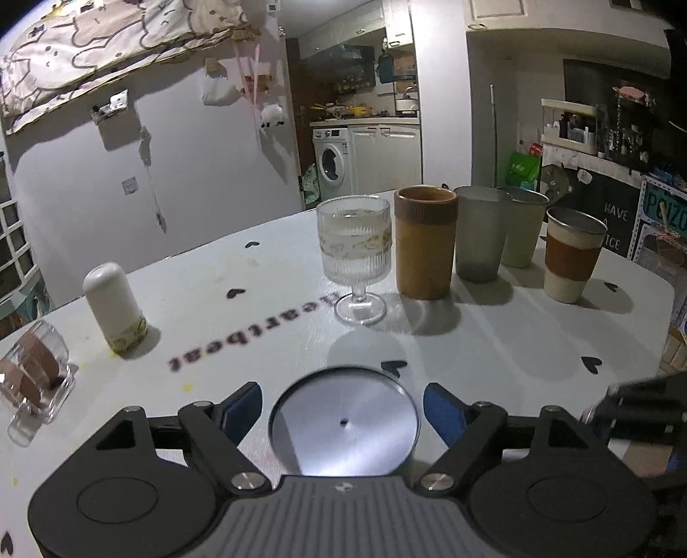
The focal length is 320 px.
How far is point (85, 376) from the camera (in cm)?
29.8
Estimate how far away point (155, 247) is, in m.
1.046
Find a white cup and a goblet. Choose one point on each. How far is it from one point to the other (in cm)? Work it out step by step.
White cup: pixel (114, 307), depth: about 31.3 cm
Goblet: pixel (356, 257), depth: about 28.9 cm
Gap in the image plane: about 28.8 cm
Depth gap = 31.3 - 28.9 = 2.4 cm
Total distance = sqrt(gap in the image plane^2 + depth gap^2) = sqrt(28.8^2 + 2.4^2) = 28.9 cm
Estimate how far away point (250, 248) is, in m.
0.544
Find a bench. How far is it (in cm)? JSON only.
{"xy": [493, 343], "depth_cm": 29.4}
